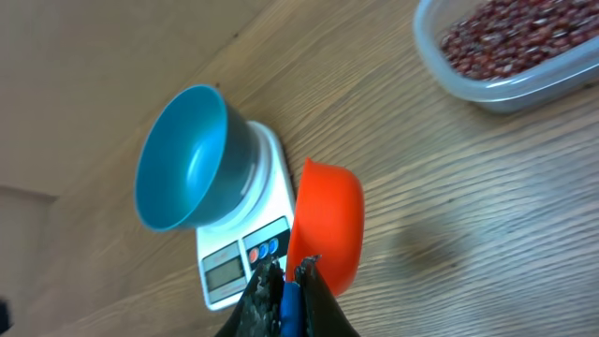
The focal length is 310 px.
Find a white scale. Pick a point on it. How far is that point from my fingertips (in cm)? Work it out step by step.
Where the fingertips would meet: at (296, 278), depth ≈ 9.5 cm
White scale: at (246, 238), depth ≈ 34.5 cm
Forward = object depth − fingertip depth = 34.5 − 9.5 = 25.0 cm
Right of the fingertips ≈ -5.7 cm
Down from the fingertips ≈ 4.6 cm
Total distance = √(forward² + right² + down²) = √(25.0² + (-5.7)² + 4.6²) = 26.1 cm
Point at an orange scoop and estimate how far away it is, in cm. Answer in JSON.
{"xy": [328, 232], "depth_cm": 11.9}
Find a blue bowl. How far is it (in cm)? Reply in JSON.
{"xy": [198, 153], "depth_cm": 41.0}
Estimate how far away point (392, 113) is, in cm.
30.6
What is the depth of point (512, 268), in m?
0.213
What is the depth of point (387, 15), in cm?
34.7
